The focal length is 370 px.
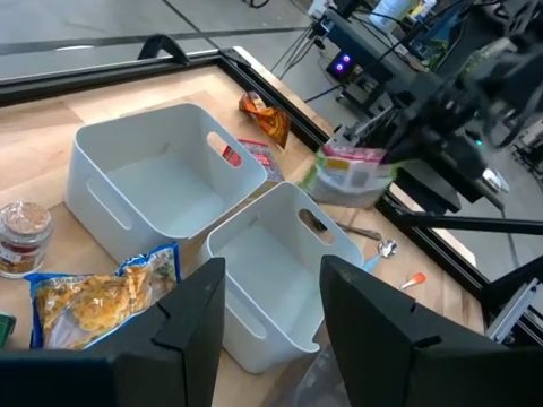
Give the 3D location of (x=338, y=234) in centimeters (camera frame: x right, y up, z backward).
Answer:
(8.2, -3.8, -46.0)

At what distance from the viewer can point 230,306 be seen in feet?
1.04

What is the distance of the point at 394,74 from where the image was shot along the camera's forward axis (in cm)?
111.4

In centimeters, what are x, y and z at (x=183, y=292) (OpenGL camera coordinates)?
(-1.9, -1.9, -7.9)

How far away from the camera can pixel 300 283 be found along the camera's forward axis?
1.560ft

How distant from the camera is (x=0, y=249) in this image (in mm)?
253

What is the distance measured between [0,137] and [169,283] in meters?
0.24

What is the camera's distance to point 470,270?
782mm

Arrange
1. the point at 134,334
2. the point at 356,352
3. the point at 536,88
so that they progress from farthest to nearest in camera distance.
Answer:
the point at 536,88 → the point at 356,352 → the point at 134,334

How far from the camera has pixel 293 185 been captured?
456 millimetres

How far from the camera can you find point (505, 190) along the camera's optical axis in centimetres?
125.6

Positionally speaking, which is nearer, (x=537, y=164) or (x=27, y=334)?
(x=27, y=334)

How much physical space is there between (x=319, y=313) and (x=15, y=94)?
1.357 feet

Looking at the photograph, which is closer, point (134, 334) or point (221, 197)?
point (134, 334)

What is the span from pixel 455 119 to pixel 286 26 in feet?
16.09

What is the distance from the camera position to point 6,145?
0.35m

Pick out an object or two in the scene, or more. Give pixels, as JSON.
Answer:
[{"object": "packet", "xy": [354, 175]}]

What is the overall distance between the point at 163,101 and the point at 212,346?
539 millimetres
